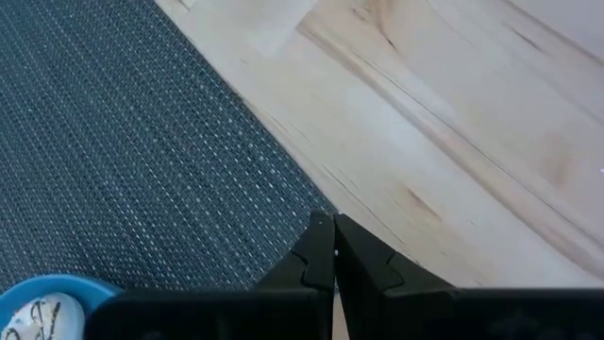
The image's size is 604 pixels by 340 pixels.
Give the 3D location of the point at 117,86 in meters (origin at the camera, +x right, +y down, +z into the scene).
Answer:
(-0.131, -0.060, 0.213)

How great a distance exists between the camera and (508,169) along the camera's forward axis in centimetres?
13.9

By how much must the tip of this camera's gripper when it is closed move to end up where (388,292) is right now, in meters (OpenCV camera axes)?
(0.005, 0.004, -0.052)

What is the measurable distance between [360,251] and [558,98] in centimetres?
12.7

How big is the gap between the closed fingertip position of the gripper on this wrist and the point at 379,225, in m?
0.053

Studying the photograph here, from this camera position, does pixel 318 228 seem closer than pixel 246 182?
Yes

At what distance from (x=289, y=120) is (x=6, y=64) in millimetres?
258

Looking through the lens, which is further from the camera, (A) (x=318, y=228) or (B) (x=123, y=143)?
(B) (x=123, y=143)

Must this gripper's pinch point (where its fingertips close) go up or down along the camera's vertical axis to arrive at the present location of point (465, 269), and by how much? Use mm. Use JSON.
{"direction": "down", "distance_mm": 27}

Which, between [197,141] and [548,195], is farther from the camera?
[197,141]

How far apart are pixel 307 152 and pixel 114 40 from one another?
168 mm

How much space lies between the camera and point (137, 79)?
0.682 ft

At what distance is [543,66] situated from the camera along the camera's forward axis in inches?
5.42

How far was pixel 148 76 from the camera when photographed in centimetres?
20.5

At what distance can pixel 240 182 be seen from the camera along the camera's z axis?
17.9 cm

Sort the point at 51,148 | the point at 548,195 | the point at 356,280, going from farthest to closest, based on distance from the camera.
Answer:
1. the point at 51,148
2. the point at 548,195
3. the point at 356,280

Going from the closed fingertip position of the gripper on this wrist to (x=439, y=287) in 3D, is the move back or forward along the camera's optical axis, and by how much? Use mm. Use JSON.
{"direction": "back", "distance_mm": 51}

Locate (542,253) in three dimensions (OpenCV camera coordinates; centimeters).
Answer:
(10.4, 3.6, 13.3)

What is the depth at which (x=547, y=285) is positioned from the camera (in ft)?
0.431

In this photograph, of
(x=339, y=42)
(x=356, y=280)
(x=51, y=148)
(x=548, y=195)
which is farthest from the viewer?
(x=51, y=148)

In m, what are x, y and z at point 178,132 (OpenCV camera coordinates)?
(-0.079, -0.025, 0.194)

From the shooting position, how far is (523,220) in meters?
0.136

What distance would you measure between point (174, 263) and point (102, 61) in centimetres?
15.4

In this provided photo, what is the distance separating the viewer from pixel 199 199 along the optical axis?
0.186m

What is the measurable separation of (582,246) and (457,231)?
0.159 feet

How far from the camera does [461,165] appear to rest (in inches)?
5.70

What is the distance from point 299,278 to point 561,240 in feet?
0.432
